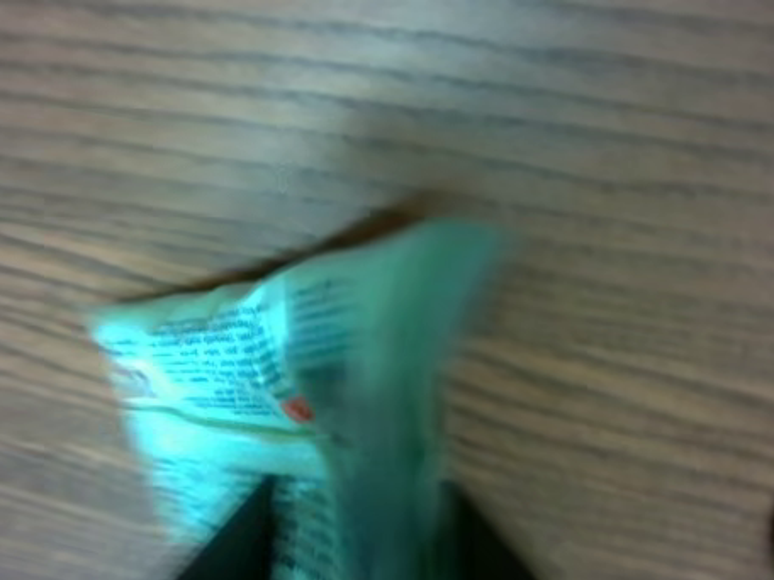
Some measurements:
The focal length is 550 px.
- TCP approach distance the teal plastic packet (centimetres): 5.1
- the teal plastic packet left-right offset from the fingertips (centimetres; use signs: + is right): -2.3
